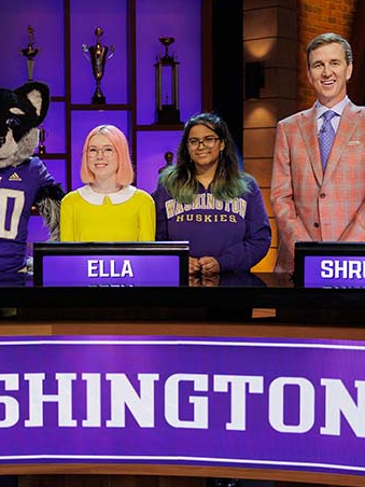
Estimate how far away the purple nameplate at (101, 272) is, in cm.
254.5
